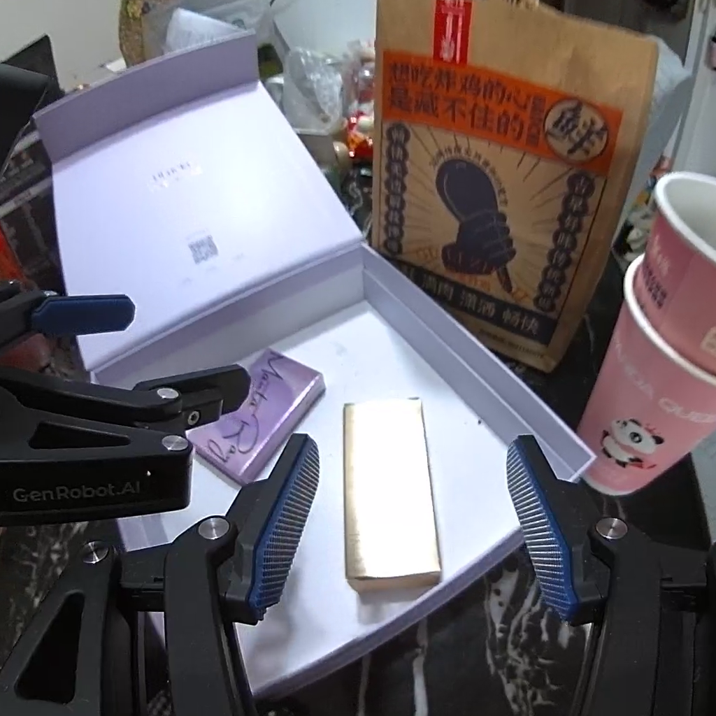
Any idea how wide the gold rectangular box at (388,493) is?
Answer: 42mm
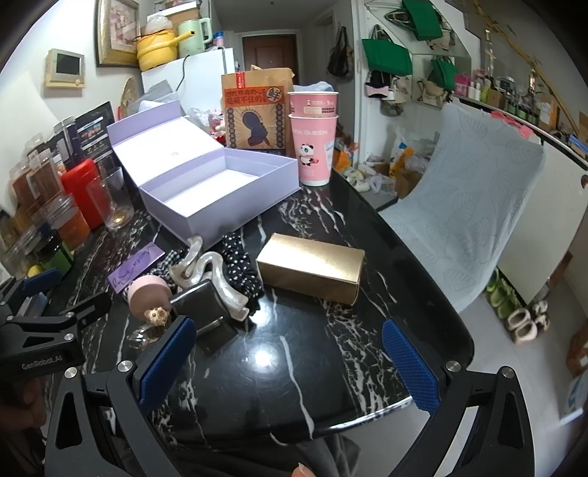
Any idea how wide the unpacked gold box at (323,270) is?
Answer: 54mm
